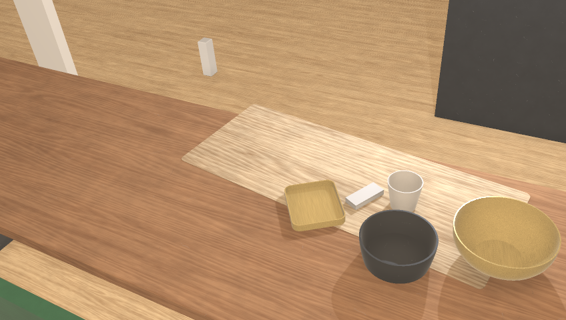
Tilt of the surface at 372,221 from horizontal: 83°
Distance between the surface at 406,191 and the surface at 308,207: 0.183 m
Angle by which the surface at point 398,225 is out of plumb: 10°
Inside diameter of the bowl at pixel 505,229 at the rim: 0.152 m
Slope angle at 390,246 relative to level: 0°
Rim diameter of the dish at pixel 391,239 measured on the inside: 0.118 m
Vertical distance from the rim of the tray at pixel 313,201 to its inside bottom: 0.013 m
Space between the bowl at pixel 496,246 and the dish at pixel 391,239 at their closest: 0.023 m
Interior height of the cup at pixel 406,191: 0.052 m
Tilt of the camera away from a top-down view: 52°
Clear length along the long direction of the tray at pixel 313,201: 0.108 m
